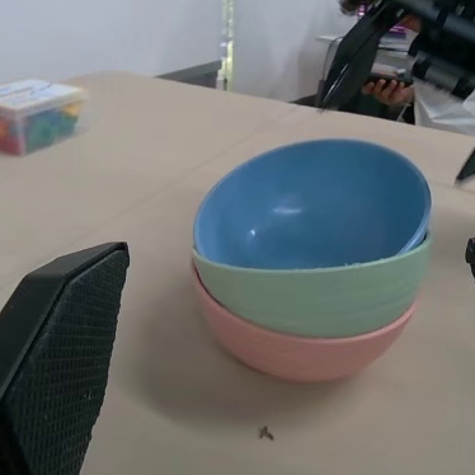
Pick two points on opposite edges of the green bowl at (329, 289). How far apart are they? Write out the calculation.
True size ~ 10.5 cm
Edges: (213, 296), (421, 284)
Size in pixels = sqrt((421 - 213)**2 + (296 - 284)**2) = 208 px
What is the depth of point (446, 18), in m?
0.267
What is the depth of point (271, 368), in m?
0.263
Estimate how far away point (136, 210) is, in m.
0.464
